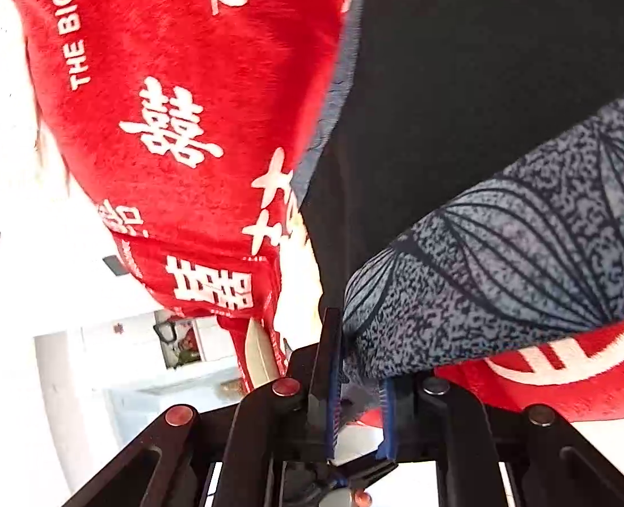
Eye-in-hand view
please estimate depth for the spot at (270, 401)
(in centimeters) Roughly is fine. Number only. 9
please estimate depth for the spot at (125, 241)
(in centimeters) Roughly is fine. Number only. 101
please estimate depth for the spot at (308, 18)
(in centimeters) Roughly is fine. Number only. 35
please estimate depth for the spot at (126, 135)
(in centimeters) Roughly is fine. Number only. 59
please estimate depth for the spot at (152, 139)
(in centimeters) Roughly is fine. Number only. 60
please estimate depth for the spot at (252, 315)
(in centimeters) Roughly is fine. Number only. 153
